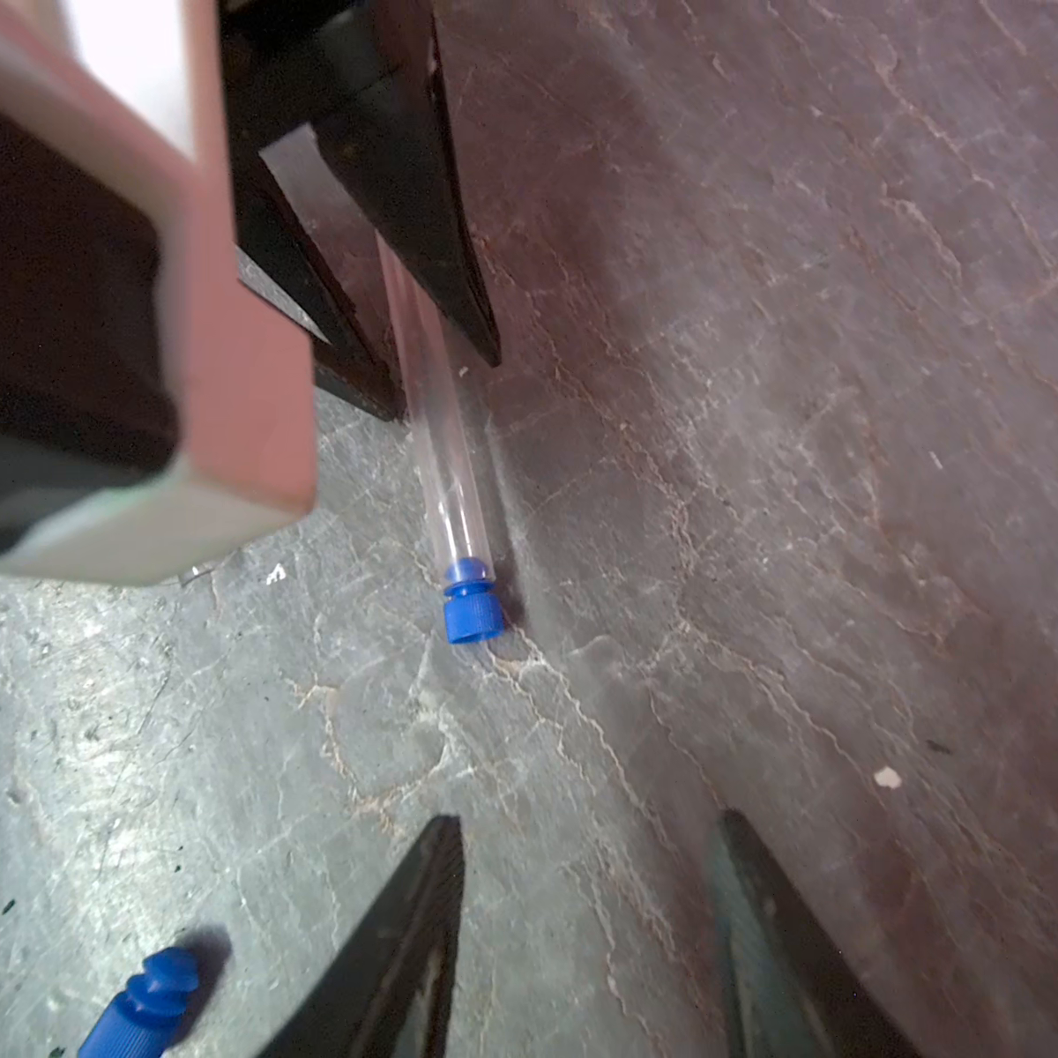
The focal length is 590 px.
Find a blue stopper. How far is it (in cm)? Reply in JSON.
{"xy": [473, 611], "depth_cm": 16.2}
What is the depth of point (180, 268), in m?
0.061
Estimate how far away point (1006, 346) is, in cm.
22.2
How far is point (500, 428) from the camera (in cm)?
19.2
